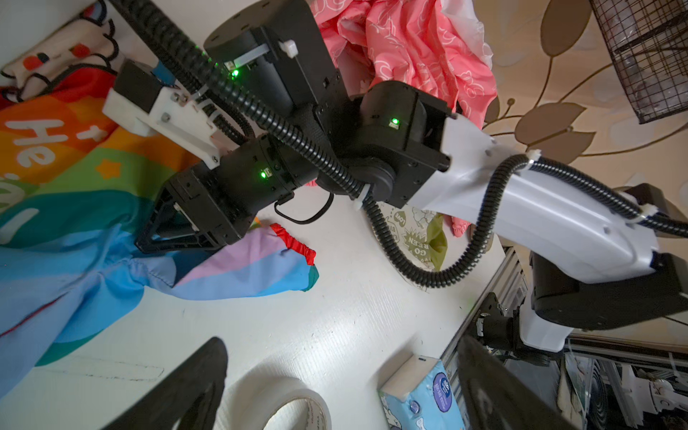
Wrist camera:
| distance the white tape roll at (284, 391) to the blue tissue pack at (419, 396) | 0.196 metres |
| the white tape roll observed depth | 0.260 metres |
